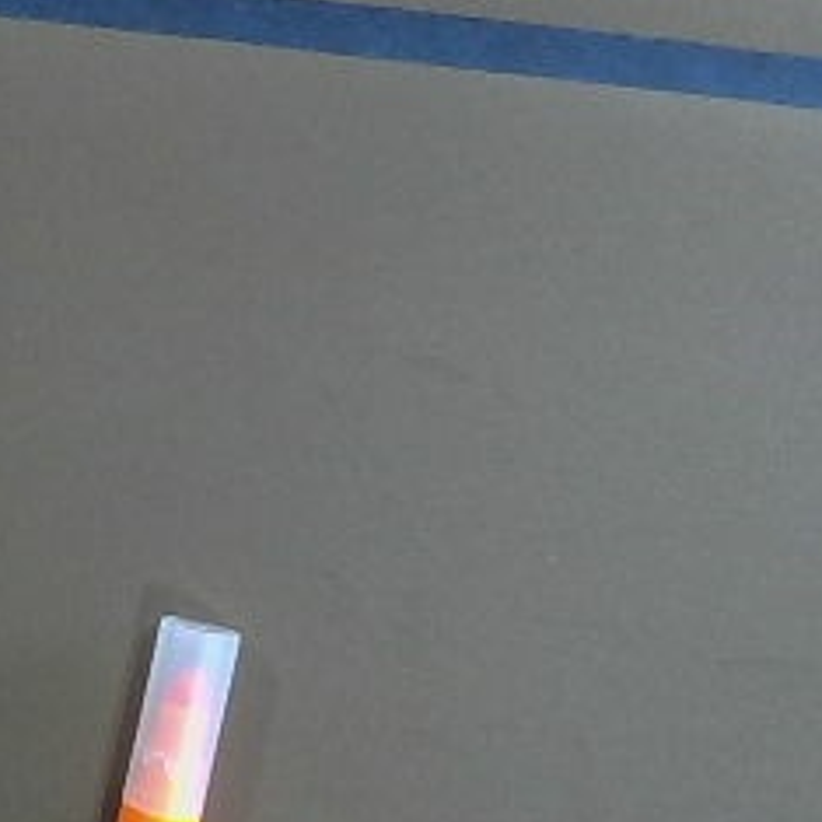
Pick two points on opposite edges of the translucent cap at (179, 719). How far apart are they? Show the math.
True span ≈ 3.6 cm
Edge pixels: (159, 812), (201, 624)
Span in pixels = √((201 - 159)² + (812 - 624)²) = 193 px
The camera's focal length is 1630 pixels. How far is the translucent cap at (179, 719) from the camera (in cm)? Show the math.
Distance from the camera = focal length × true span / span in pixels = 1630 × 3.6 / 193 = 30.4 cm
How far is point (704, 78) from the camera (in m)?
0.318
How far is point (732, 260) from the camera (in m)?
0.319
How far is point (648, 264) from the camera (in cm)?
31.8
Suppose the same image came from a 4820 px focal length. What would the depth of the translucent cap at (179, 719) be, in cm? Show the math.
Distance from the camera = focal length × true span / span in pixels = 4820 × 3.6 / 193 = 89.9 cm
